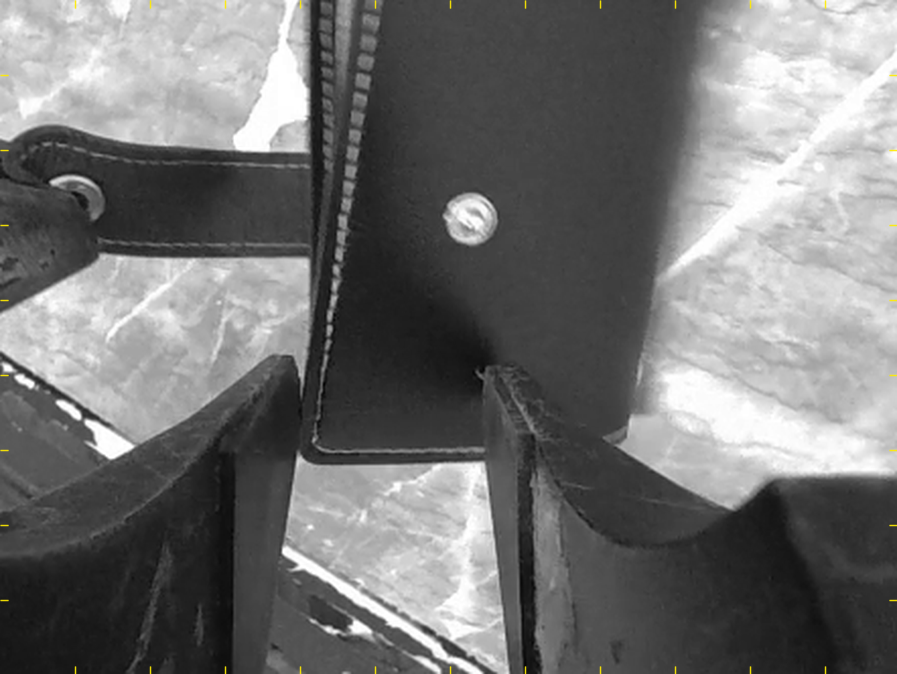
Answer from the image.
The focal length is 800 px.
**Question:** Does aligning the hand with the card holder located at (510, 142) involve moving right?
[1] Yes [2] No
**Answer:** [1]

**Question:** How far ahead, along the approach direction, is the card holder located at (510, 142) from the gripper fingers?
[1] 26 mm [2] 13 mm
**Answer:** [1]

